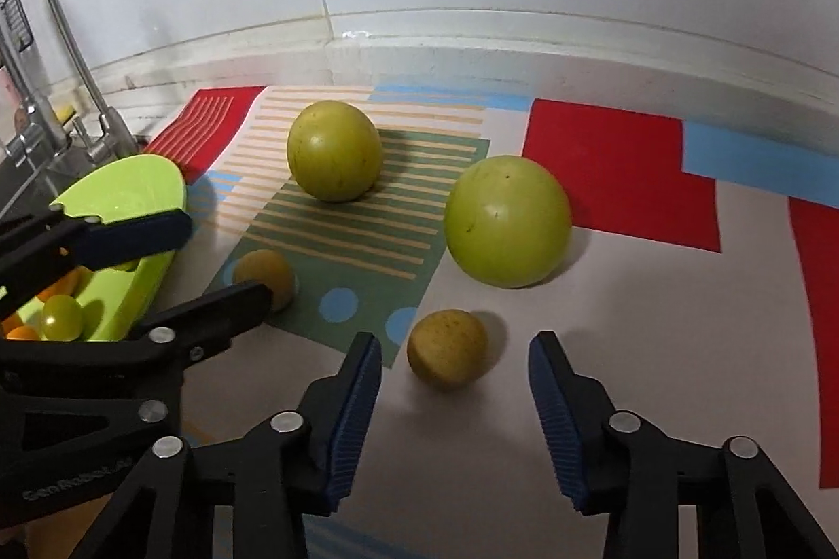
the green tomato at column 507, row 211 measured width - 0.047 m
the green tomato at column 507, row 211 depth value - 0.140 m
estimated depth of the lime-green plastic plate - 0.224 m
